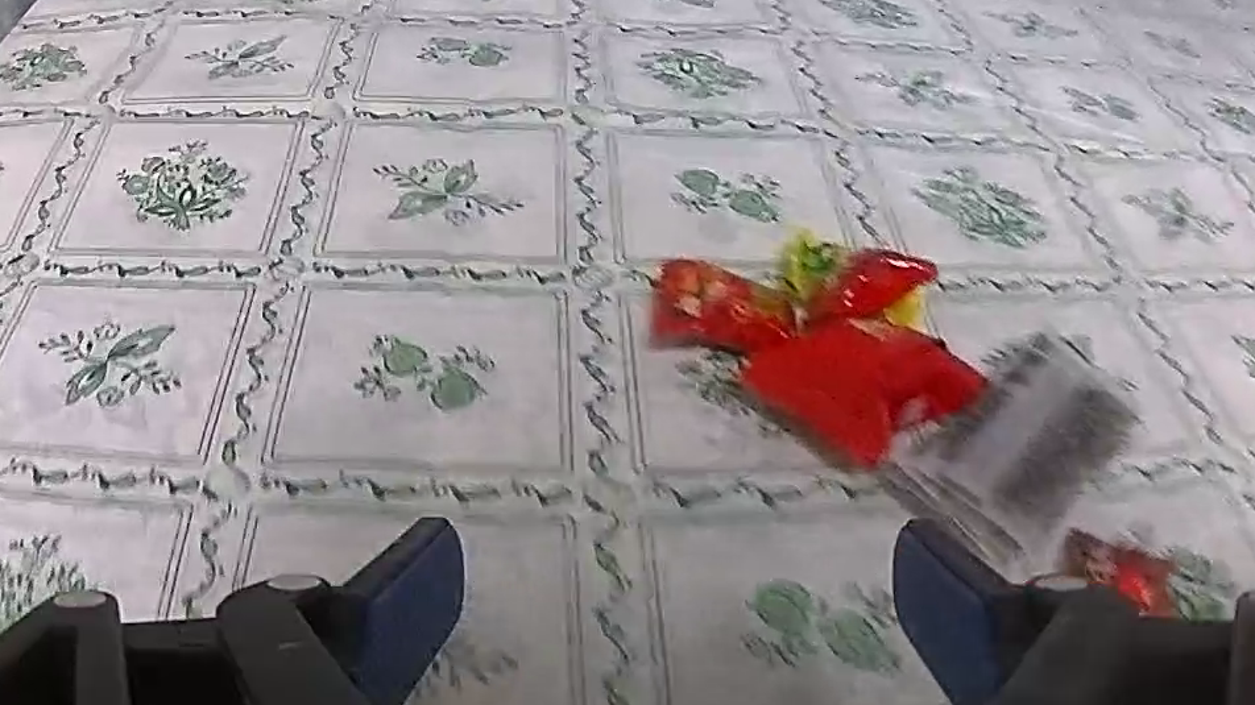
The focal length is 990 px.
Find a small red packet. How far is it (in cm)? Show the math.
Location: (703, 305)
Endpoints: (653, 298), (794, 316)
Size in pixels = √((794 - 653)² + (316 - 298)²) = 142 px
True size ≈ 4.3 cm
Distance = focal length × true size / size in pixels = 990 × 4.3 / 142 = 30.0 cm
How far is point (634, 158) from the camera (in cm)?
36.7
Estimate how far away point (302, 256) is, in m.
0.307
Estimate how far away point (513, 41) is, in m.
0.423
